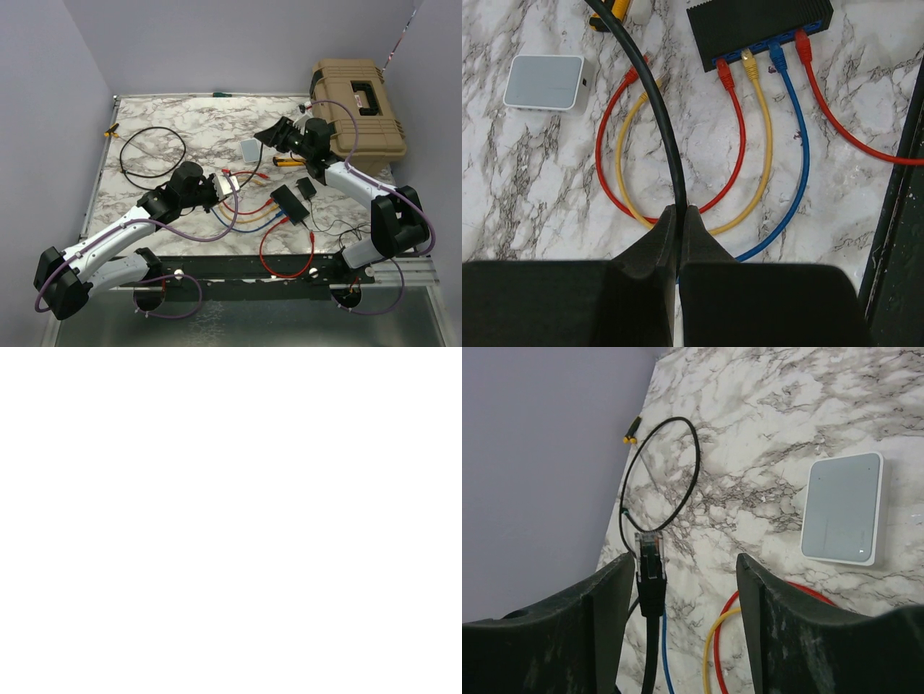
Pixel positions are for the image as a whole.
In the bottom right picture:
Prompt: Which sits in front relative to the camera, point (656,607) or the small grey-white box at (843,508)?
A: point (656,607)
B: the small grey-white box at (843,508)
Response: A

Prompt: If you measured straight from point (484,450) to the small grey-white box at (843,508) with a ruler, what would you get?
A: 1284 millimetres
B: 676 millimetres
C: 2437 millimetres
Response: B

Prompt: How far apart, point to point, are point (659,382) and point (656,607)?
A: 149 millimetres
B: 316 millimetres
C: 670 millimetres
Response: C

Prompt: Which has the larger distance to the camera, point (659,382) or point (775,430)?
A: point (775,430)
B: point (659,382)
Response: B

Prompt: From point (551,627), how far is point (649,530)?
A: 1091 millimetres
B: 499 millimetres
C: 2388 millimetres
Response: B

Prompt: Point (551,627) or point (649,530): which one is farther away from the camera?
A: point (649,530)
B: point (551,627)
Response: A

Prompt: Point (484,450): less than 400 millimetres from camera?
A: Yes
B: No
Response: B

